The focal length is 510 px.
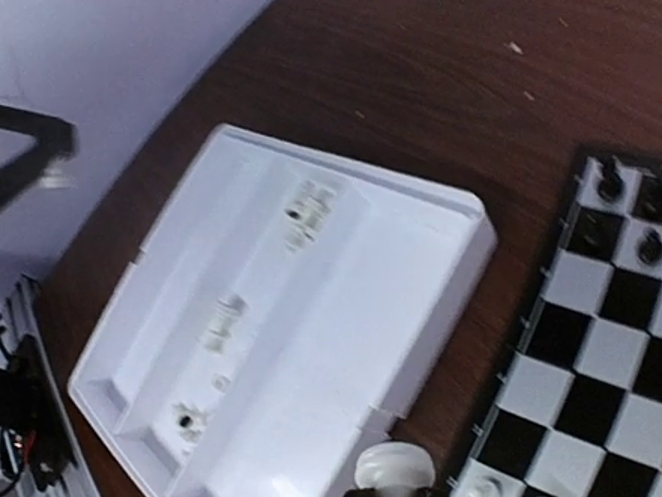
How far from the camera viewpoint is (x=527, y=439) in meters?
0.237

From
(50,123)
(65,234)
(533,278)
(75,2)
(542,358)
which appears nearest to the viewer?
(50,123)

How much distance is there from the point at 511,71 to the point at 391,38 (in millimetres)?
133

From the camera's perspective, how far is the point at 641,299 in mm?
234

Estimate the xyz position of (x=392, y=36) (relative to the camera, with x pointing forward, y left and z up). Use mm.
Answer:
(443, -54, 196)

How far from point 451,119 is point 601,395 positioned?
0.229 m

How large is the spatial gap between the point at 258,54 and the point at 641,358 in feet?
1.593

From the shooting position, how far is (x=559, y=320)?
0.834 feet

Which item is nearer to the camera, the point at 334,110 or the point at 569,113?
the point at 569,113

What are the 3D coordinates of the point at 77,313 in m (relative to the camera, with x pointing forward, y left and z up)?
(0.520, 0.284, -0.072)

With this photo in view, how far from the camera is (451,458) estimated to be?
10.02 inches

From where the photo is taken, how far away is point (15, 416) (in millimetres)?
449

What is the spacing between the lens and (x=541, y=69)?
1.133 feet

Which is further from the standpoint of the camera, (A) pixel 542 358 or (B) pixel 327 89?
(B) pixel 327 89

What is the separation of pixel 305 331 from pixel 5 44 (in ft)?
1.549

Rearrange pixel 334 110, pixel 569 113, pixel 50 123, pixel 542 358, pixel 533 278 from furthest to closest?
pixel 334 110, pixel 569 113, pixel 533 278, pixel 542 358, pixel 50 123

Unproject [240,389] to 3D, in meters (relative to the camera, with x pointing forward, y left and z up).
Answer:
(0.340, 0.063, -0.097)

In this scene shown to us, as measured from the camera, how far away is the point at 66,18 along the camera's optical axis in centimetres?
50.2

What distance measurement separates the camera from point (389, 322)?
32.2 cm

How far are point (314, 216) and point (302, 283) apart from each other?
0.056m

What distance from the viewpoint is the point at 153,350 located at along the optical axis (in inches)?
16.71

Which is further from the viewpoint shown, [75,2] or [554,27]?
[75,2]

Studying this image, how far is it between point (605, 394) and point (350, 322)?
0.557 ft
